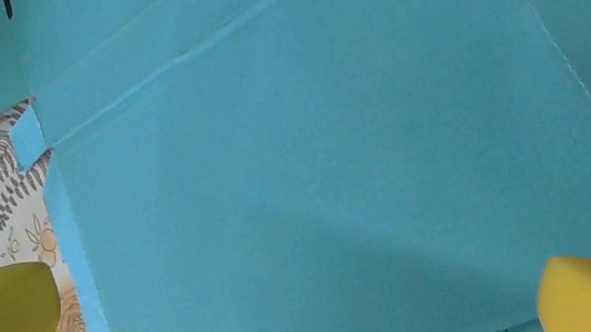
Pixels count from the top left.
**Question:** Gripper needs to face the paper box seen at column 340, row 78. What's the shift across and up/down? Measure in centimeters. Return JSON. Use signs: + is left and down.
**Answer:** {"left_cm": -1.6, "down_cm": -0.7}

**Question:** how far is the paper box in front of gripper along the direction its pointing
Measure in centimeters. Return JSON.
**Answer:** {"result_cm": 8.4}

